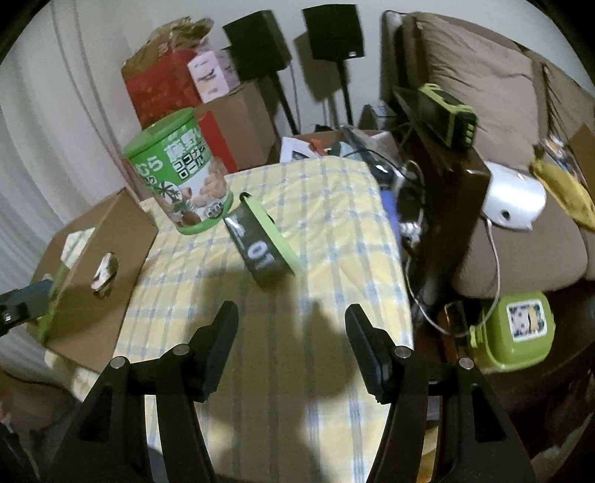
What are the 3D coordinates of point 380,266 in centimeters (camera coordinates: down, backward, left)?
(2.2, -19.7, -7.5)

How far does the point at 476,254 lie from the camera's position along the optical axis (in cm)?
36.3

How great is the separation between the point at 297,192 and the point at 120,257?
25.0 centimetres

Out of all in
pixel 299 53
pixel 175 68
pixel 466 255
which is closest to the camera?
pixel 466 255

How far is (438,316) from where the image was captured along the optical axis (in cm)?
62.4

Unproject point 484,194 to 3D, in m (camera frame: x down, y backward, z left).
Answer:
(-0.081, -0.283, -0.313)

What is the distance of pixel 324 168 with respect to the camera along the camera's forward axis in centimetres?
31.4

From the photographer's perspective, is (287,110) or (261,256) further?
(287,110)

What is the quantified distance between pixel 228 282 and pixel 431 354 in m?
0.717

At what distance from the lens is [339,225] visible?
0.777 ft

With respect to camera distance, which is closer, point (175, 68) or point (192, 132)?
point (192, 132)

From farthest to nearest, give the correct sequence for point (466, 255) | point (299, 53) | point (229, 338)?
1. point (299, 53)
2. point (466, 255)
3. point (229, 338)

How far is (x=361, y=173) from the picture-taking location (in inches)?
11.80

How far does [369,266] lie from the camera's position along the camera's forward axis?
0.196 meters

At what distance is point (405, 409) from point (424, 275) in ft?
1.665

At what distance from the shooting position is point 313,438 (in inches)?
4.54

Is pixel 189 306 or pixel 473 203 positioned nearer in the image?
pixel 189 306

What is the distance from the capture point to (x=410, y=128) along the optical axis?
0.566 metres

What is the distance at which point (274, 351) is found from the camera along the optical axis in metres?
0.169

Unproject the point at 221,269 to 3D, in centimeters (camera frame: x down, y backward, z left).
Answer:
(3.0, -23.6, 8.1)

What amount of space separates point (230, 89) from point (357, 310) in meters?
0.721

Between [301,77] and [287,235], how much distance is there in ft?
2.915

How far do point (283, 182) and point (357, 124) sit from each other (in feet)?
2.757
